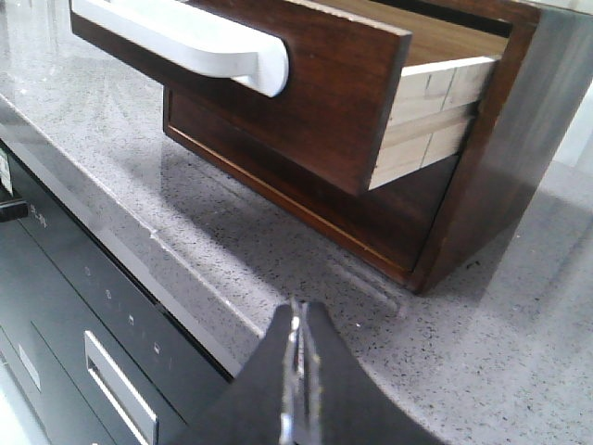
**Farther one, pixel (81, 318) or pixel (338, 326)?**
Pixel (81, 318).

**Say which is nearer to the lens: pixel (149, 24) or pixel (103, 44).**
Pixel (149, 24).

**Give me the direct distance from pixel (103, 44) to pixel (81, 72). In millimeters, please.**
About 358 millimetres.

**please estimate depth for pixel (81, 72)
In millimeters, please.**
About 654 millimetres.

